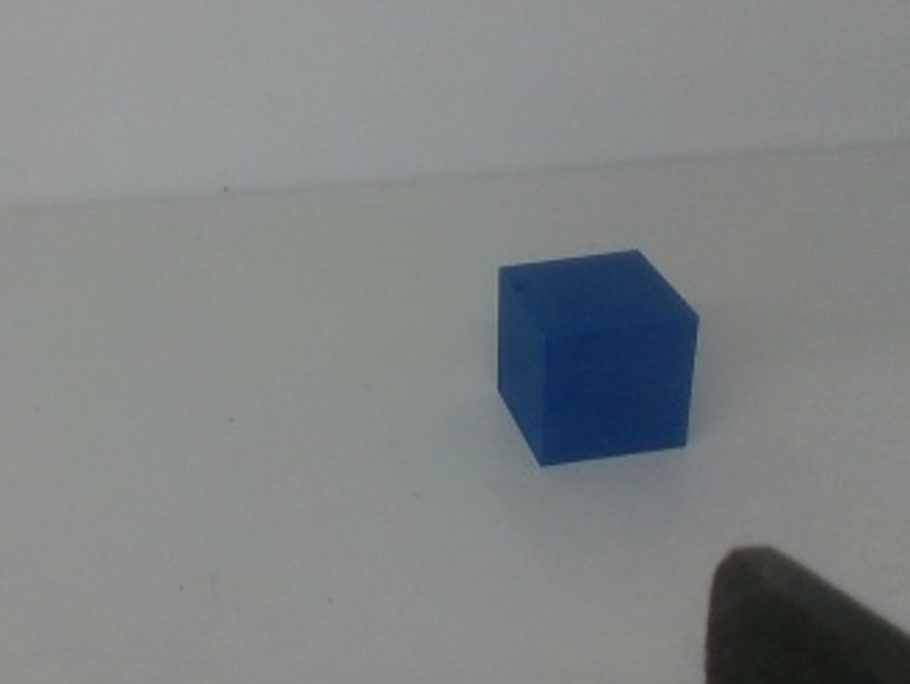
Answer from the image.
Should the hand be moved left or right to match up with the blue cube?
right
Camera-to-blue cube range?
39.6 cm
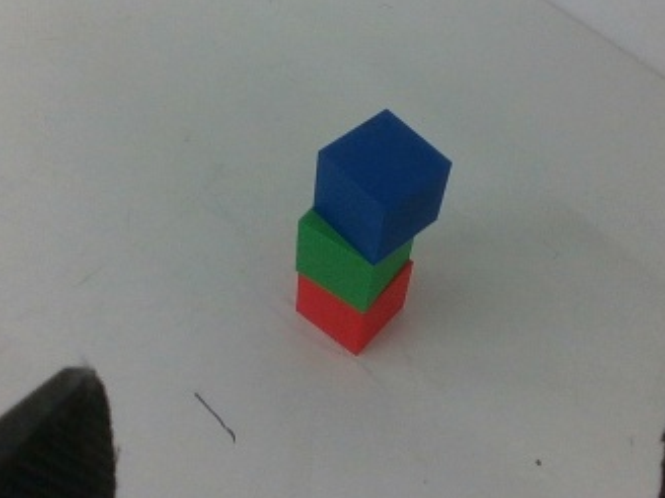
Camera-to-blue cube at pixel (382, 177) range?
45.7 cm
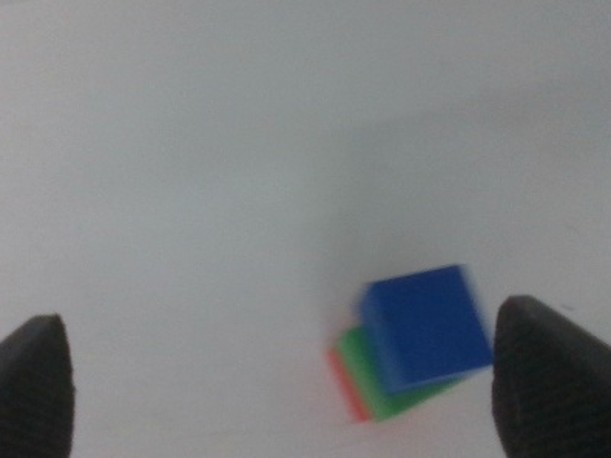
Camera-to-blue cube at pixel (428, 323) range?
33.1 cm
